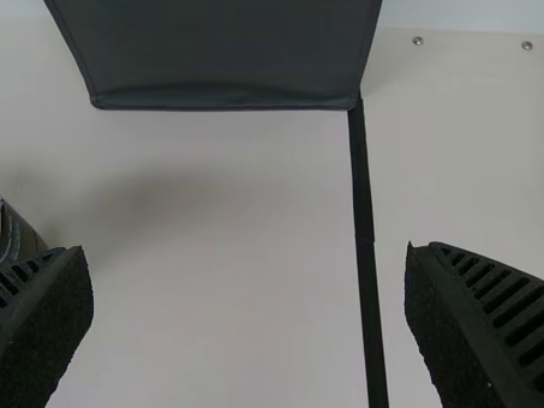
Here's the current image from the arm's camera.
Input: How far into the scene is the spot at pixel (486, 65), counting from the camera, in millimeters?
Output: about 581 mm
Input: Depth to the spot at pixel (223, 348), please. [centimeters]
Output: about 42 cm
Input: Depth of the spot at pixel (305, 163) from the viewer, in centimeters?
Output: about 51 cm
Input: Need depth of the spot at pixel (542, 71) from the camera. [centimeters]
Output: about 58 cm
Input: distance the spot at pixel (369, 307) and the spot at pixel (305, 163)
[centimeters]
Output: about 17 cm
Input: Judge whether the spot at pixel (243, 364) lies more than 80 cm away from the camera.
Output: no
